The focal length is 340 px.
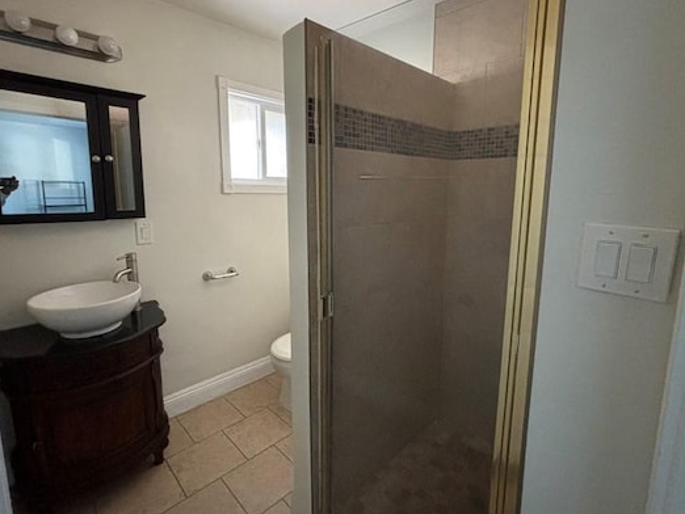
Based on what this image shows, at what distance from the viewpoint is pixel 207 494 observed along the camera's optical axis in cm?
164

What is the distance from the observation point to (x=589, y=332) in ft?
1.87

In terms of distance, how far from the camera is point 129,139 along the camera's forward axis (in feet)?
5.76

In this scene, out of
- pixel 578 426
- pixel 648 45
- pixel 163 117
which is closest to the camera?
pixel 648 45

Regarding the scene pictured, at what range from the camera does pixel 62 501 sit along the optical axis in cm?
146

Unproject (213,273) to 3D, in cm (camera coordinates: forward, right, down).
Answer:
(222, -83, 10)

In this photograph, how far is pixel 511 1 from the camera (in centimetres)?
144

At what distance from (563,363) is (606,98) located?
447 millimetres

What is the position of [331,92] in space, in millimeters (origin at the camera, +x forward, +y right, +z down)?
(1183, -39, -596)

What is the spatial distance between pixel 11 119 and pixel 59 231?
0.51 metres

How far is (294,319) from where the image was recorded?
1328 mm

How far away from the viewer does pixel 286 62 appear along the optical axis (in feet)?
3.75

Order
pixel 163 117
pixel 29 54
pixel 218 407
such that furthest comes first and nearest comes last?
pixel 218 407 → pixel 163 117 → pixel 29 54

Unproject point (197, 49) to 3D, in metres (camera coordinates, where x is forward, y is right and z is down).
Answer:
(1.92, -0.84, -1.22)

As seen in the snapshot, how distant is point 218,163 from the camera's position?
2.12m

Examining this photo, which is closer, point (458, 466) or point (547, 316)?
point (547, 316)

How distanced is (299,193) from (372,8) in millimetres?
1362

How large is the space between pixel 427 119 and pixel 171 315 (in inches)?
72.1

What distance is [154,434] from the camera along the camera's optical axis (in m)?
1.72

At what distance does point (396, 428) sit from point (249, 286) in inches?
51.9

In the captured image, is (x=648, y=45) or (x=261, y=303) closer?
(x=648, y=45)

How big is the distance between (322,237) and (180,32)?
1.59m

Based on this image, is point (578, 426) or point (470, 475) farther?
point (470, 475)
